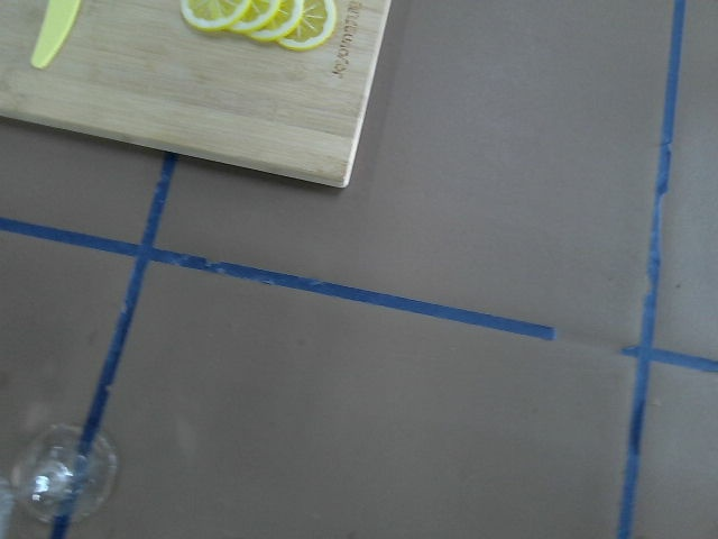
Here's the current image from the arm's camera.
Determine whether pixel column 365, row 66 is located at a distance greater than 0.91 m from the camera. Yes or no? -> No
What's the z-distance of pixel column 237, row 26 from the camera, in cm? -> Approximately 41.2 cm
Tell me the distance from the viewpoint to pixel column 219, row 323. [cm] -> Approximately 39.3 cm
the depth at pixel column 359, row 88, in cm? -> Approximately 41.6 cm
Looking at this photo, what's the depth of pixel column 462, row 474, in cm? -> Approximately 38.0 cm
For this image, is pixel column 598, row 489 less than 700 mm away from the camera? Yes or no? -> Yes
